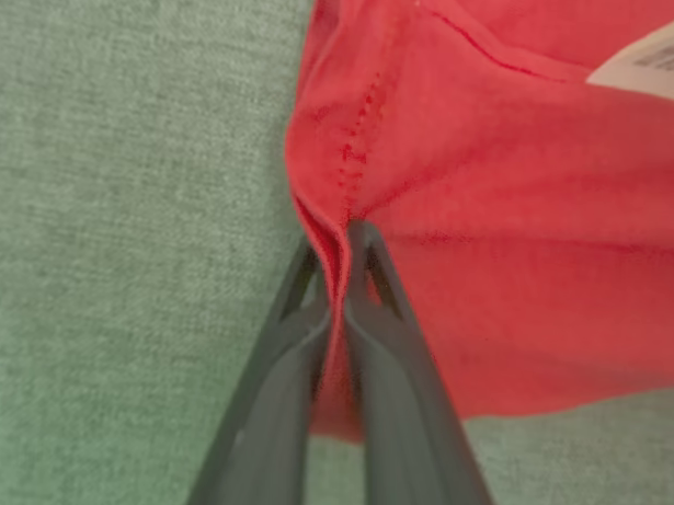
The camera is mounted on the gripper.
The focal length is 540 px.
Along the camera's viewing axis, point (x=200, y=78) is 0.101 m out.
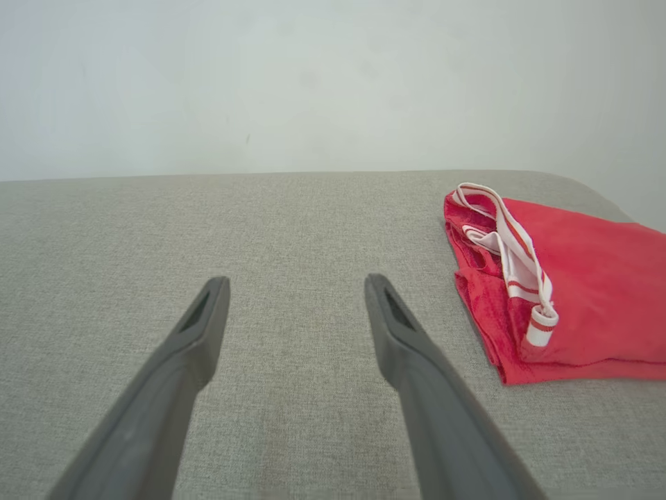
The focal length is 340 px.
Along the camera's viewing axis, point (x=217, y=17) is 0.511 m out.
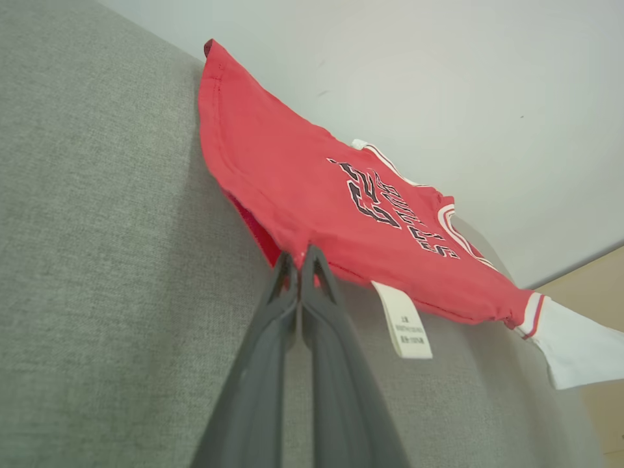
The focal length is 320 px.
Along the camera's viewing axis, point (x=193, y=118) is 0.243 m out.
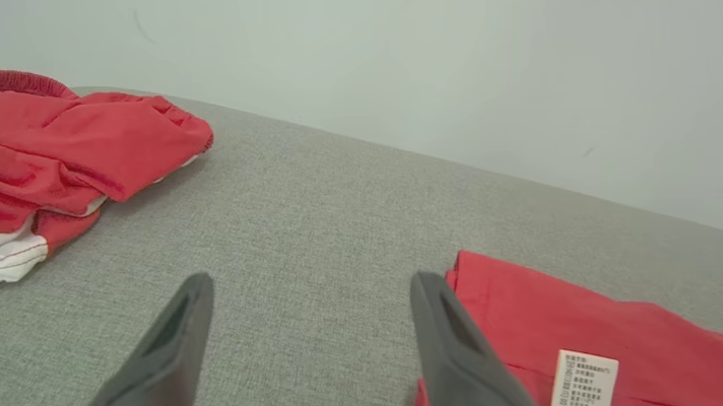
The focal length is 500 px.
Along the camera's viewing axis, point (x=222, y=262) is 0.257 m out.
